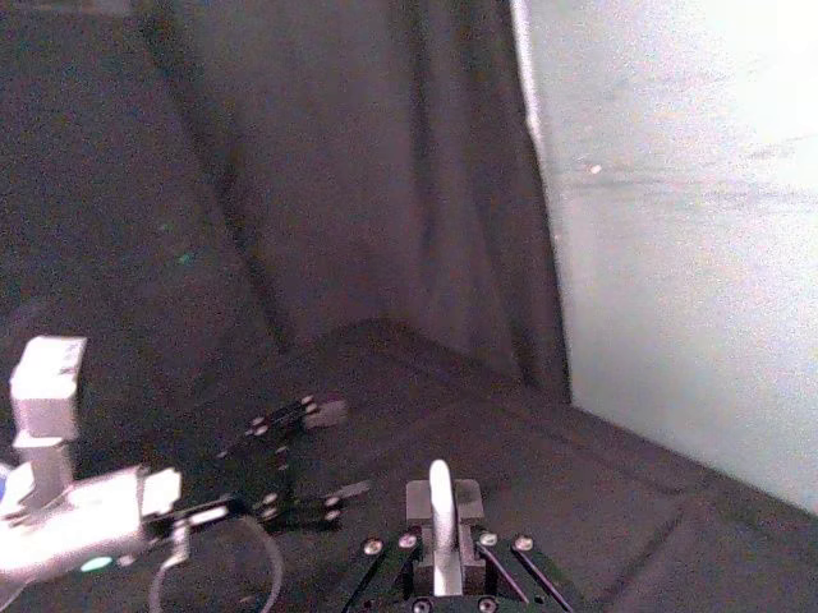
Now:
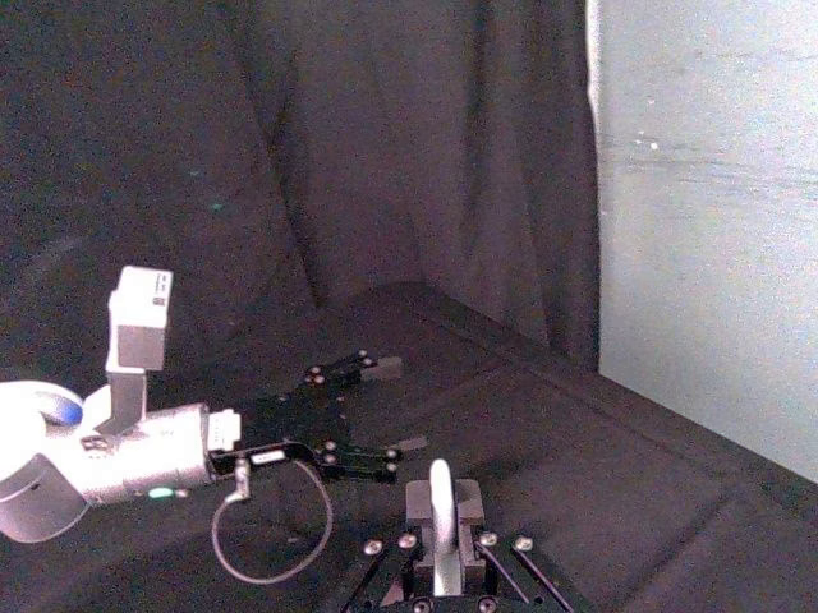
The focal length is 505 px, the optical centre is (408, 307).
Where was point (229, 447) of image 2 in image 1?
[166, 509]
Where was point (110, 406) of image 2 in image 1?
[32, 479]
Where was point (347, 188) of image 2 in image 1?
[302, 232]
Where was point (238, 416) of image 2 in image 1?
[178, 476]
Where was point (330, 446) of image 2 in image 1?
[269, 499]
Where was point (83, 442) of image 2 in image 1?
[8, 519]
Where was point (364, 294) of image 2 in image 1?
[329, 335]
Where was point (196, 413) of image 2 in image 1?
[131, 476]
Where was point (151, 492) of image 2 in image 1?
[86, 564]
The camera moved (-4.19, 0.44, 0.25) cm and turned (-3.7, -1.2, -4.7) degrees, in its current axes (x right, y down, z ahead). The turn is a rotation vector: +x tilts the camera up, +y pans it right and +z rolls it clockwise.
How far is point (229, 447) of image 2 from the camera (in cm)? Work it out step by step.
Match in image 1: (166, 509)
Lens distortion: small
Without the rotation = (166, 509) rotated by (3.7, 1.2, 4.7) degrees = (170, 451)
Shift in x = 170 - 229 = -59 px
Pixels from centre = 170 - 408 = -238 px
Depth = (focal length * move right - pixels from centre * move ahead) / shift = (505 * (-4.19) - (-238) * 0.25) / (-59) = (-2115.95 - (-59.5)) / (-59) = -2056.45 / (-59) = 34.9 cm
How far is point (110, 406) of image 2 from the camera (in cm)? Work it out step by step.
Match in image 1: (32, 479)
Lens distortion: small
Without the rotation = (32, 479) rotated by (3.7, 1.2, 4.7) degrees = (43, 411)
Shift in x = 43 - 110 = -67 px
Pixels from centre = 43 - 408 = -365 px
Depth = (focal length * move right - pixels from centre * move ahead) / shift = (505 * (-4.19) - (-365) * 0.25) / (-67) = (-2115.95 - (-91.25)) / (-67) = -2024.7 / (-67) = 30.2 cm
